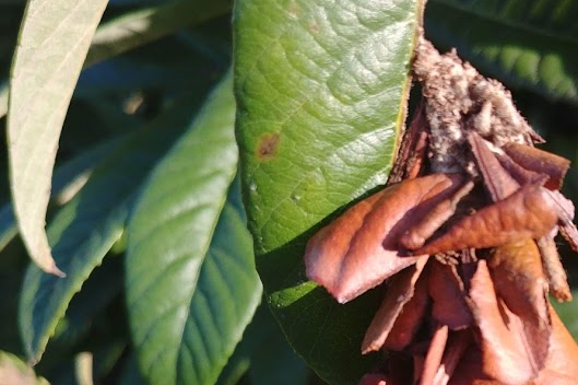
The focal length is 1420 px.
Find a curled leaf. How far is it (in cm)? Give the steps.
Position in the image: (379, 234)
Endpoints: (314, 280), (462, 177)
Apparent size = √((462 − 314)² + (280 − 177)²) = 180 px
Physical size ≈ 2.0 cm
Depth = focal length × physical size / apparent size = 1420 × 2.0 / 180 = 15.8 cm
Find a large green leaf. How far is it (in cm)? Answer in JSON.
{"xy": [189, 260], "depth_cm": 24.1}
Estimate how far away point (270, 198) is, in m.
0.17
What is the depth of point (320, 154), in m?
0.17
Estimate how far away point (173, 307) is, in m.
0.24
